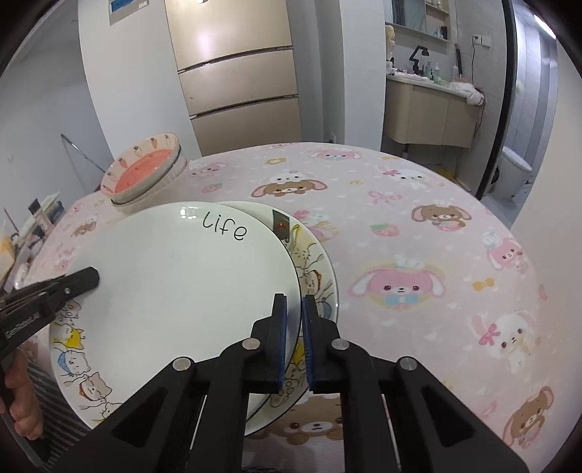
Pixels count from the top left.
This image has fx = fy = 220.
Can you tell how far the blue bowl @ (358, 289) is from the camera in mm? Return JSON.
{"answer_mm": null}
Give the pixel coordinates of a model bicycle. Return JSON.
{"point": null}
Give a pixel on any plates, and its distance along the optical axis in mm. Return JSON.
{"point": [175, 291], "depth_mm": 171}
